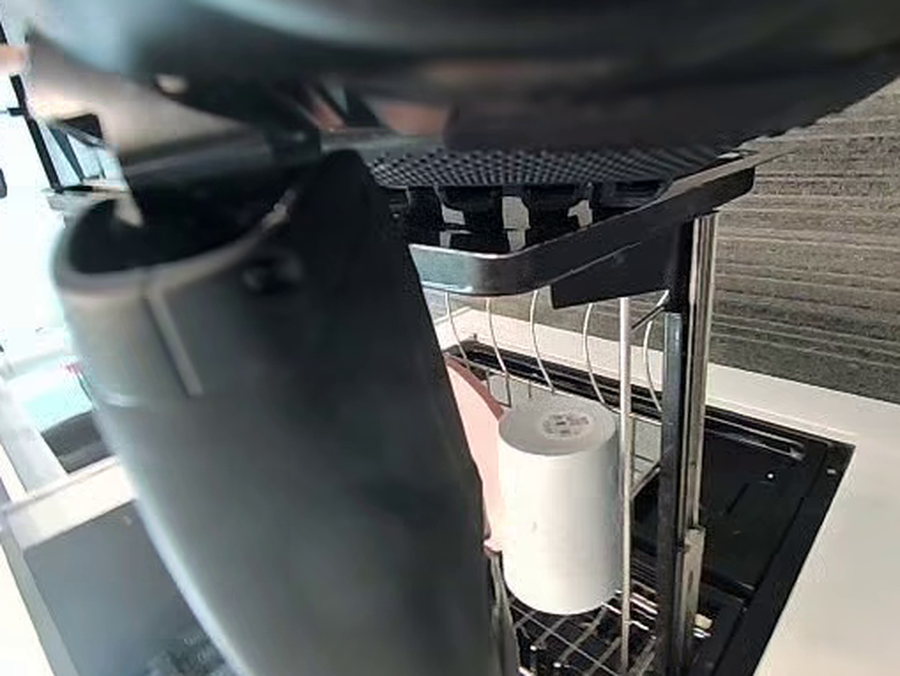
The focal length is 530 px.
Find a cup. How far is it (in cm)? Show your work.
Pixel: (561, 507)
Opposite edges: (558, 393), (563, 614)
Size in pixels = √((563 - 558)² + (614 - 393)²) = 221 px
True size ≈ 13.5 cm
Distance from the camera = focal length · true size / size in pixels = 530 · 13.5 / 221 = 32.4 cm
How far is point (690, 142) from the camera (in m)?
0.07
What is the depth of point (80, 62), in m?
0.04
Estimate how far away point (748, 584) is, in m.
0.42
